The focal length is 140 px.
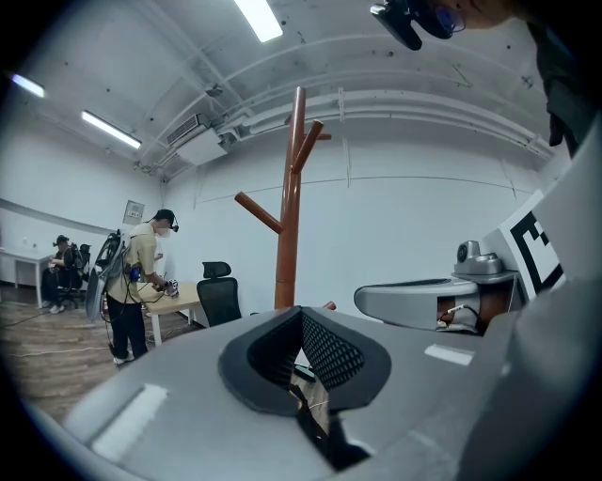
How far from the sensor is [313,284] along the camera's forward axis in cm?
140.9

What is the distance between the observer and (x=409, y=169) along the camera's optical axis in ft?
4.244

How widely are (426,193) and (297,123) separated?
168.9 centimetres

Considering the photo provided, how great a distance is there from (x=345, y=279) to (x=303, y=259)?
18.77 inches

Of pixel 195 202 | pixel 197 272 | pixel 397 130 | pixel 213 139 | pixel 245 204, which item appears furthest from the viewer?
pixel 195 202

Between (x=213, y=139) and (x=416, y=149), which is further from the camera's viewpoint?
(x=213, y=139)

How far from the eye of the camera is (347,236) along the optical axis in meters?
1.393

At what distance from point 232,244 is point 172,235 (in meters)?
1.803

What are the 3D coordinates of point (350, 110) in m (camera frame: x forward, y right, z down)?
(1.138, 0.516, -1.346)

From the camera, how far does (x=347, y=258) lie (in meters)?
1.357

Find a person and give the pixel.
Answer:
(140, 282)

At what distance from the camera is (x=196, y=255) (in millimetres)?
2016

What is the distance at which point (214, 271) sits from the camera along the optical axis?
4.202 ft

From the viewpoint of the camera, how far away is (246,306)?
1605mm

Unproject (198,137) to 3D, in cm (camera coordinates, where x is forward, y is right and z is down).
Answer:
(150.3, -146.9, -144.7)

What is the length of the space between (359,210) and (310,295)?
39.89 inches

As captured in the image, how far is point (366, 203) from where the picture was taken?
1392mm

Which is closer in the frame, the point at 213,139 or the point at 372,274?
the point at 372,274
